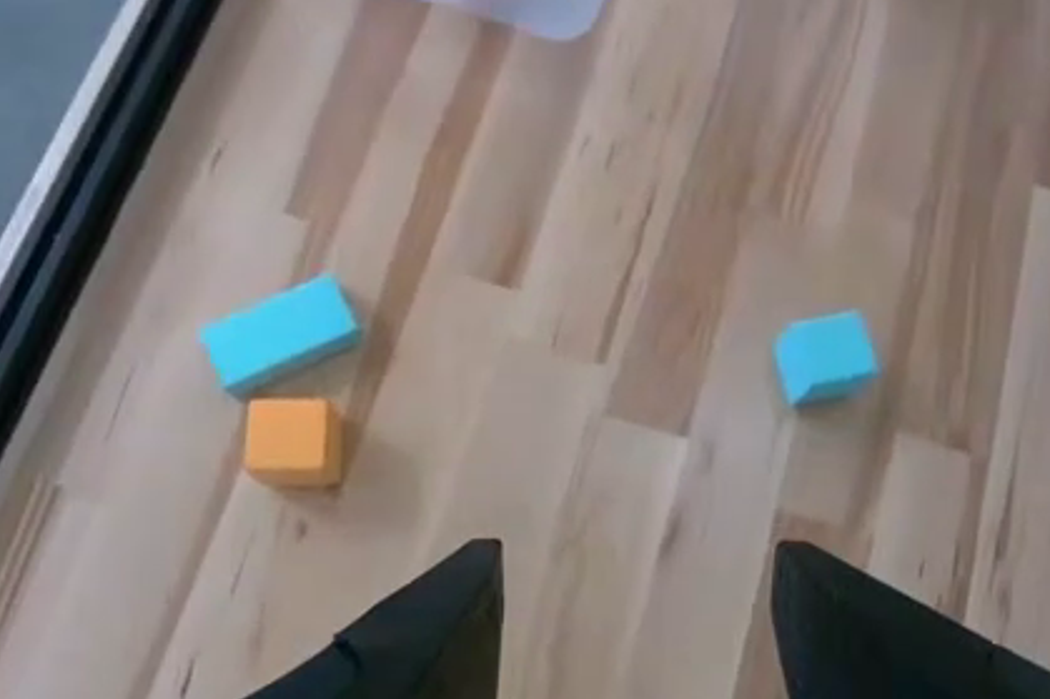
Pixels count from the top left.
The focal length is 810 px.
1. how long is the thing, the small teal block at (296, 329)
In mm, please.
60 mm
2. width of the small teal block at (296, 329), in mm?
32 mm
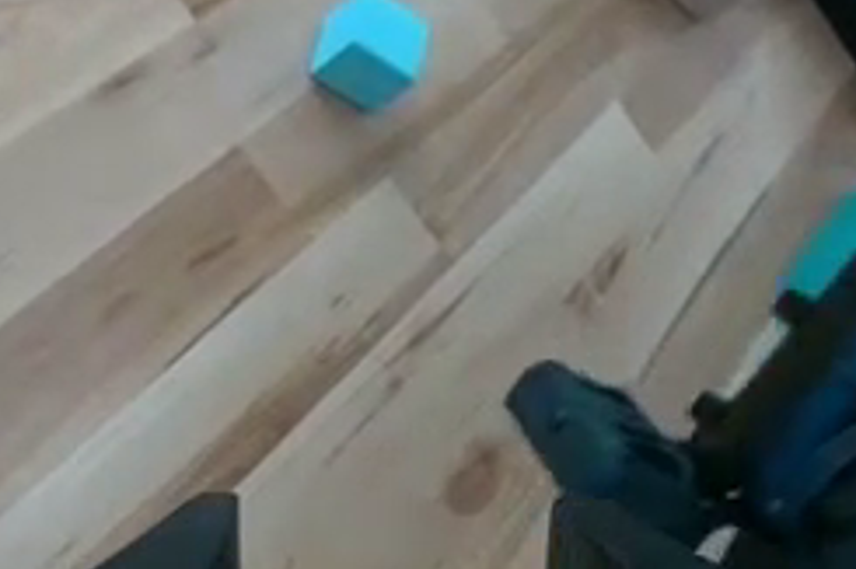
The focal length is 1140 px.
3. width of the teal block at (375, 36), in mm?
42 mm
